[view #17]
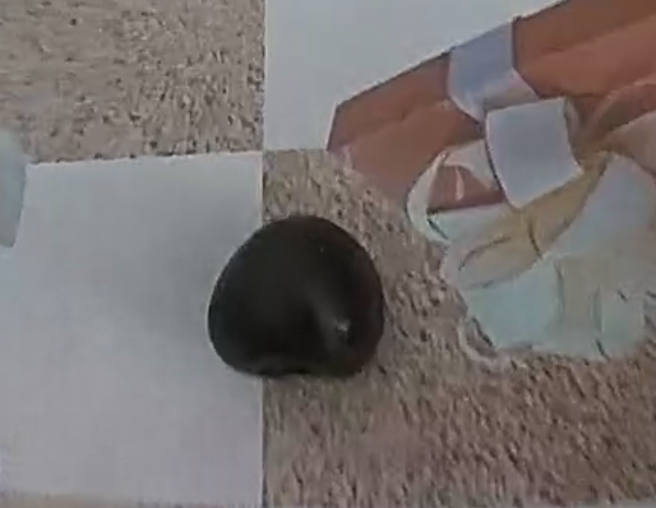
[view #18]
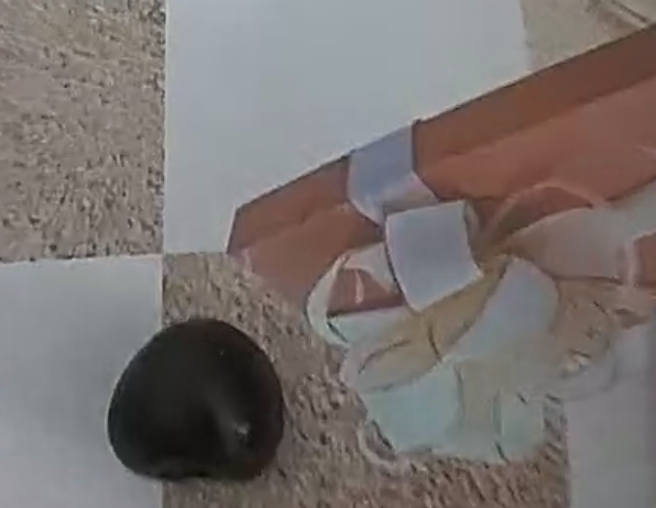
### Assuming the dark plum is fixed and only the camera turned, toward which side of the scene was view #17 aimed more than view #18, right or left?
Left

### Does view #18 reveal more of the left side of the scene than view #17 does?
No

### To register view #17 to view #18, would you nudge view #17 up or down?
Down

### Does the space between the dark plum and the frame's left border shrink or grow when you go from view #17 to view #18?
Shrink

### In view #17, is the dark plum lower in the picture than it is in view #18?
No

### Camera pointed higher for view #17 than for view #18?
No

